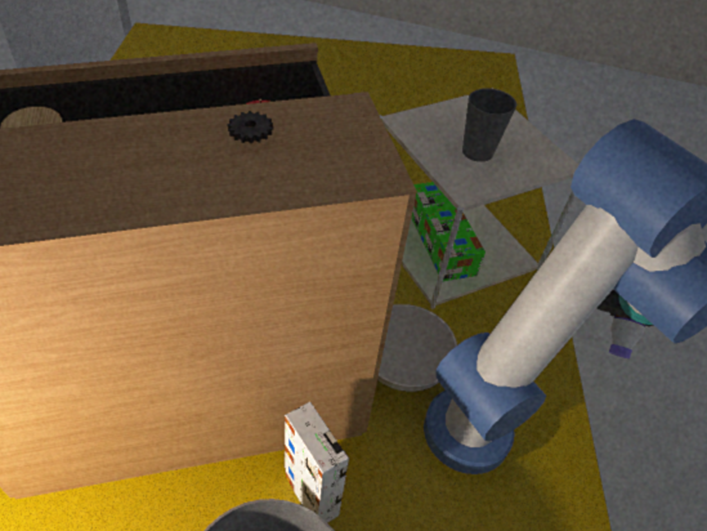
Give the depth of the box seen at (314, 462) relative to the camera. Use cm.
70.1 centimeters, roughly.
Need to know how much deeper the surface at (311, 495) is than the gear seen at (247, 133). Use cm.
18.2 centimeters behind.
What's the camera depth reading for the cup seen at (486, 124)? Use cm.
95.6 centimeters or so.
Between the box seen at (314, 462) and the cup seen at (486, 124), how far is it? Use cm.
Looks like 57.6 centimeters.
